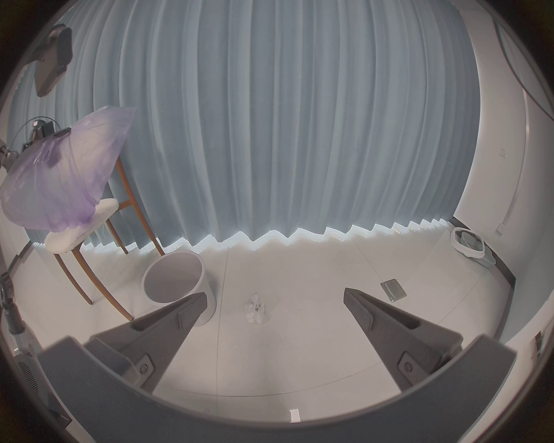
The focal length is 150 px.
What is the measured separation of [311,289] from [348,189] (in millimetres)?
557

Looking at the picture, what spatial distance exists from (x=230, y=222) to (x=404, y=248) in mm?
1118

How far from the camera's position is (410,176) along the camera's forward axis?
717 mm

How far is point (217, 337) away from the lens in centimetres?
44.0

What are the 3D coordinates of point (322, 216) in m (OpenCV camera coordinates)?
(0.267, -0.038, 0.834)

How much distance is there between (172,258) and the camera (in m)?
0.478

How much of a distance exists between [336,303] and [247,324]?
37.1 cm

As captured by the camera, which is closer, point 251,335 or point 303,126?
point 251,335

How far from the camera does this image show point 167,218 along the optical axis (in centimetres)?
74.6

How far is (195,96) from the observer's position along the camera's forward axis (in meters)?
0.423

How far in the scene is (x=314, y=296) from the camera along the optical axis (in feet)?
1.926

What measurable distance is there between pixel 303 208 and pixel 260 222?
25.0 cm

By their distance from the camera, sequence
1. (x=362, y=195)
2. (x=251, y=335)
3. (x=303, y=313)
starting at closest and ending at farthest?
(x=251, y=335)
(x=303, y=313)
(x=362, y=195)

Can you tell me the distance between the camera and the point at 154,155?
572 mm

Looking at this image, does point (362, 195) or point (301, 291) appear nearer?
point (301, 291)

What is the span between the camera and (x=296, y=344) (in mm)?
427

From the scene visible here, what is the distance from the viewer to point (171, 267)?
0.484 m

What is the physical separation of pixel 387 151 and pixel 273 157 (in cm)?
62.5

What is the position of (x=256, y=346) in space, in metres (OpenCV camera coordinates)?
(-0.067, 0.430, 0.422)

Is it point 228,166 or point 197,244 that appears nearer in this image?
point 228,166

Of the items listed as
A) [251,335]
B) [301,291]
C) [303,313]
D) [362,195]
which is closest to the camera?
[251,335]

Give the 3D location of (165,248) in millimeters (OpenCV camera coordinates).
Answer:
(-683, 159, 780)

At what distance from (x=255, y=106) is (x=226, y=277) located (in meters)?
0.768
